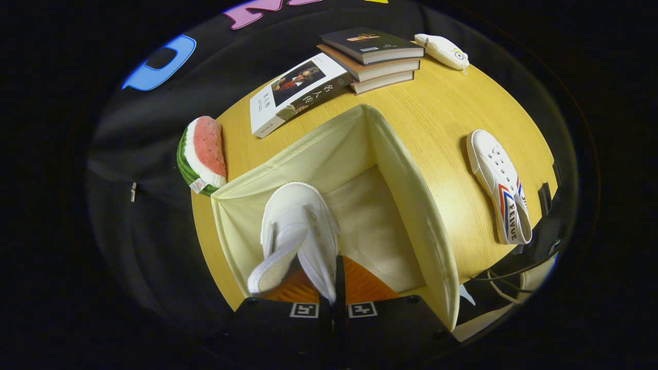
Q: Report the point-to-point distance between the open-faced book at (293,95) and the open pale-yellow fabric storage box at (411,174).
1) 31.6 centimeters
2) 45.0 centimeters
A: 1
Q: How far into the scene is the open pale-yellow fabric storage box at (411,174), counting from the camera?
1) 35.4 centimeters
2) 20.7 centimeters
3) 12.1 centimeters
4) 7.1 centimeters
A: 3
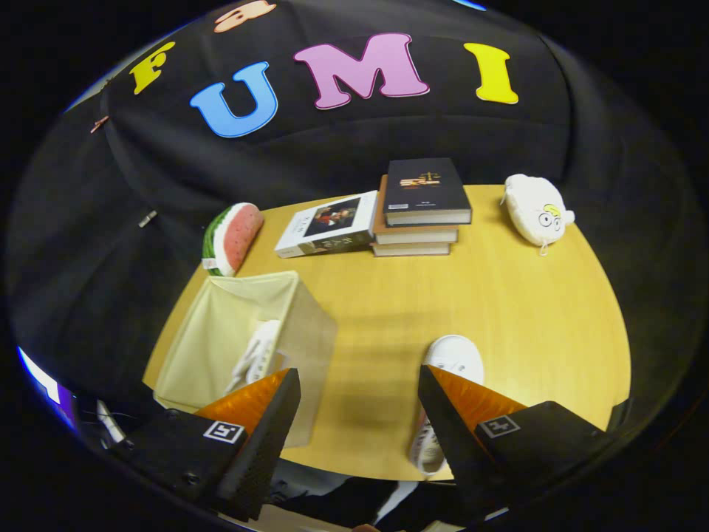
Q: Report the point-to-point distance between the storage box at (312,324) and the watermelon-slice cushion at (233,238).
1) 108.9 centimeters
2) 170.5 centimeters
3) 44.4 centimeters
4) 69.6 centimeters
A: 3
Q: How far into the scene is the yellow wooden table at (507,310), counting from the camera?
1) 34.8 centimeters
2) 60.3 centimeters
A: 1
